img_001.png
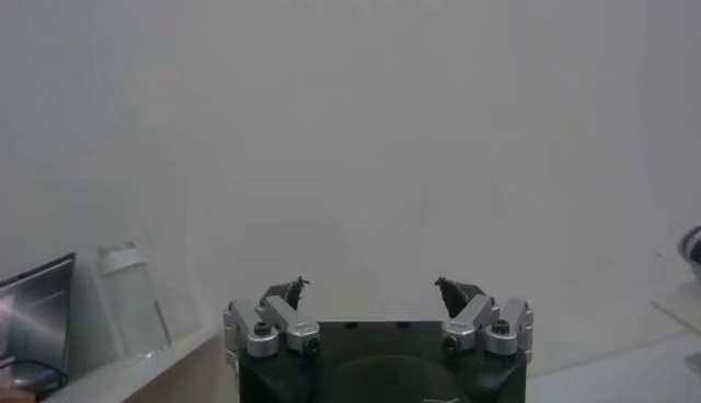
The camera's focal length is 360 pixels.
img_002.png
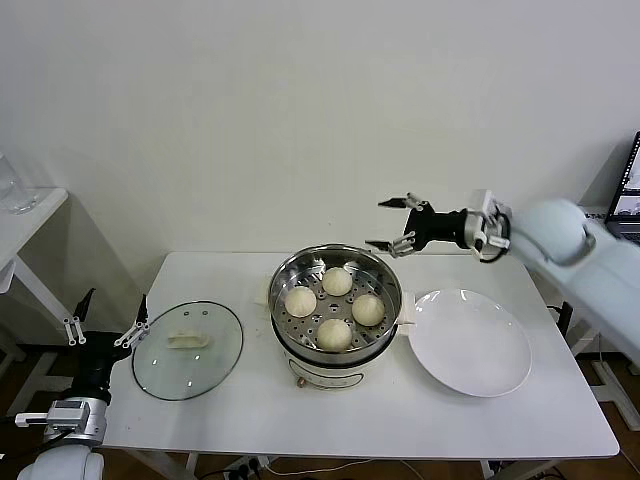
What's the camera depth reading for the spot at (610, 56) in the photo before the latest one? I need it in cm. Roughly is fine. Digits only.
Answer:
55
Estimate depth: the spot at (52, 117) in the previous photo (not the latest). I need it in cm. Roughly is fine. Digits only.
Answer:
66
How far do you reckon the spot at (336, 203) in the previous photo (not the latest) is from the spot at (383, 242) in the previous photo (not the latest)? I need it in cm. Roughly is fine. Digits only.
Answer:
10
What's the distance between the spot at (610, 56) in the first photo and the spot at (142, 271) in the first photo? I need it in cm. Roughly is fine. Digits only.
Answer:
81
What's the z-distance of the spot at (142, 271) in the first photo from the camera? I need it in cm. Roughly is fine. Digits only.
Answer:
57
